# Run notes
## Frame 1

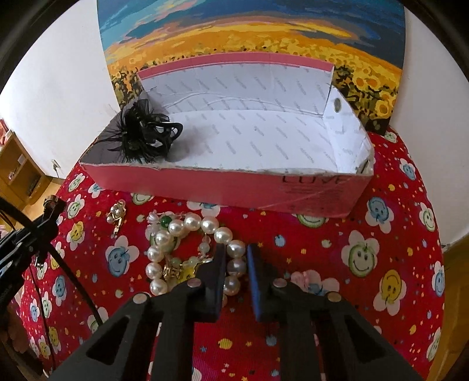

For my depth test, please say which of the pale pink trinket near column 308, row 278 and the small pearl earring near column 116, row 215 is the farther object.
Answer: the small pearl earring
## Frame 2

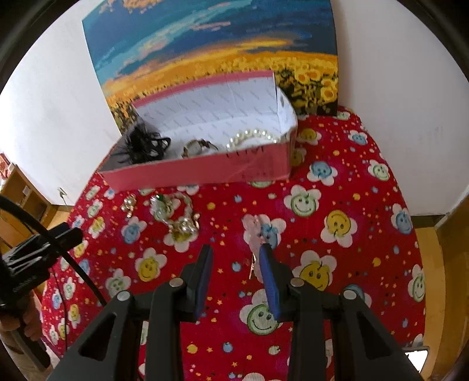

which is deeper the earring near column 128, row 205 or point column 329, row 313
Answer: the earring near column 128, row 205
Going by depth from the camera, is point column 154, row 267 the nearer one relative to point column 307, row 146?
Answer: yep
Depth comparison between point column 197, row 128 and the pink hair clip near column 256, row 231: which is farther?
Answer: point column 197, row 128
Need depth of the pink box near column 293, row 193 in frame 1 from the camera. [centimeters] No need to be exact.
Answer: 11 cm
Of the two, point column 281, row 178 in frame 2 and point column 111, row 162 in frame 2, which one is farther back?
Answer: point column 111, row 162 in frame 2
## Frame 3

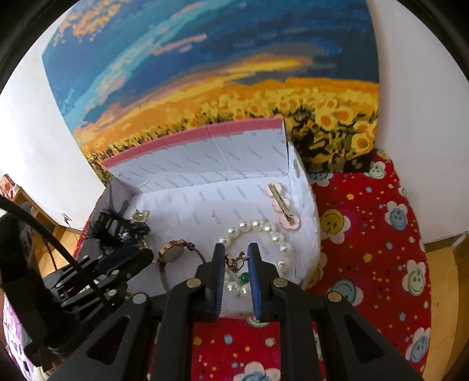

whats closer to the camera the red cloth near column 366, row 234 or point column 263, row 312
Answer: point column 263, row 312
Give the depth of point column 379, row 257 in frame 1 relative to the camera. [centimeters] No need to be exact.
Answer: 11 cm
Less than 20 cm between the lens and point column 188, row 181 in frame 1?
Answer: yep
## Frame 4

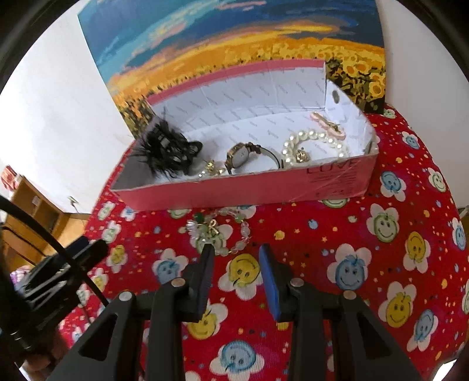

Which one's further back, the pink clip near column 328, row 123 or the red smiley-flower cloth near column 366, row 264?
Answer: the pink clip
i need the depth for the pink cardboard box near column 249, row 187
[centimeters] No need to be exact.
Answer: 14 cm
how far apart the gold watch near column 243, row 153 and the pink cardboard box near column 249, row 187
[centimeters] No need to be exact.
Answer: 6 cm
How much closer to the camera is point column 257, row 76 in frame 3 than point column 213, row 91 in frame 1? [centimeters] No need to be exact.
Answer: 8 cm
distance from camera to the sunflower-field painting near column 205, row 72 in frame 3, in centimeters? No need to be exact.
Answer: 15 cm
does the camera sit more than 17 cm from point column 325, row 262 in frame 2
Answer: nope
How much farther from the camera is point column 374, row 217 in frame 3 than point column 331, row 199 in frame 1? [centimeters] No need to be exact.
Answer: 4 cm
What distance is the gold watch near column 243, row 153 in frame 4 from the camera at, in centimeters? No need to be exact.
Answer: 19 cm
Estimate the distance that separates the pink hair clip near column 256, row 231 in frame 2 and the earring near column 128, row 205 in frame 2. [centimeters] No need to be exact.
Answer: 18 cm
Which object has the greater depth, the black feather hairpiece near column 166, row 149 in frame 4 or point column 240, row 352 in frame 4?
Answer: the black feather hairpiece near column 166, row 149 in frame 4
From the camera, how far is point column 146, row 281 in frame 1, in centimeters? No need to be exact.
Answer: 12 cm
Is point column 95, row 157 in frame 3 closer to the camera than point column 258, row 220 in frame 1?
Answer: nope
